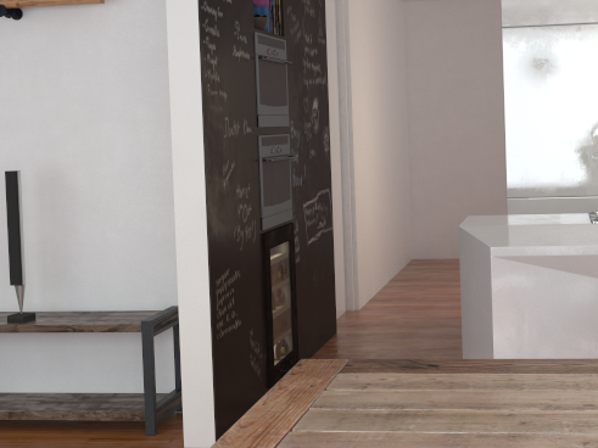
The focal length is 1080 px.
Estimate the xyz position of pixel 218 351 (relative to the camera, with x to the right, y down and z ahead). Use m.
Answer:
(-0.33, 0.53, 4.66)

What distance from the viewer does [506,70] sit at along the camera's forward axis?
5.66 m

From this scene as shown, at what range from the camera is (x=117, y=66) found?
515 centimetres

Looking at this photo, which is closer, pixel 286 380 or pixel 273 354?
pixel 286 380

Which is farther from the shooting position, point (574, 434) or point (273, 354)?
point (273, 354)

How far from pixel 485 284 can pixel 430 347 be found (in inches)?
97.2

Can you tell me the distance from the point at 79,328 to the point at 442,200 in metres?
6.00

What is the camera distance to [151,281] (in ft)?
17.1

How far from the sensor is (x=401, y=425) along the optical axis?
7.04 ft

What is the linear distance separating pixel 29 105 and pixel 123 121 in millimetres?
475

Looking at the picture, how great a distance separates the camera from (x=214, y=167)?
4632mm

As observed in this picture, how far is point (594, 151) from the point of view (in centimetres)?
559

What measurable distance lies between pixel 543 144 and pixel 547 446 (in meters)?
3.88

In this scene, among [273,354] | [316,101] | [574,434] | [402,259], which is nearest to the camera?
[574,434]

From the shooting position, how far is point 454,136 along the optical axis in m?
10.3

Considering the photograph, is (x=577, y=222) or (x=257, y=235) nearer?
(x=577, y=222)

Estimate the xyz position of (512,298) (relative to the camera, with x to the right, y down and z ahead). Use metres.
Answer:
(0.77, 0.27, 3.88)

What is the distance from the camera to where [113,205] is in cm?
522

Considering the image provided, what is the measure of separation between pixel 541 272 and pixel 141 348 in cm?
217

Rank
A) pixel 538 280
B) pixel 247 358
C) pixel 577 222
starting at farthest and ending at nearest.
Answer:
pixel 247 358 > pixel 577 222 > pixel 538 280

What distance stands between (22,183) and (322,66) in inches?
85.0

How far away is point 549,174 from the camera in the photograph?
223 inches

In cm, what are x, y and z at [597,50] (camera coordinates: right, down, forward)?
(157, -91, 554)
